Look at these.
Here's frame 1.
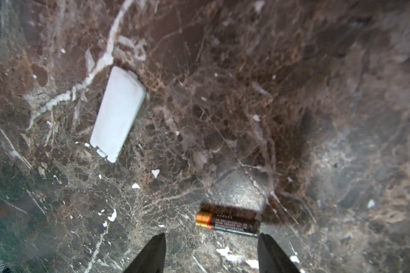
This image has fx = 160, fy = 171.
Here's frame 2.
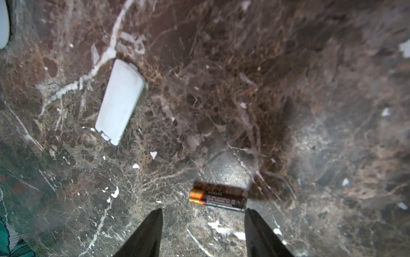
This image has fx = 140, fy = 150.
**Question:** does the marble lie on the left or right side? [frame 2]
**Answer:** Right.

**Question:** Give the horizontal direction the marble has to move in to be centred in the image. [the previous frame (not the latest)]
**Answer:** Left.

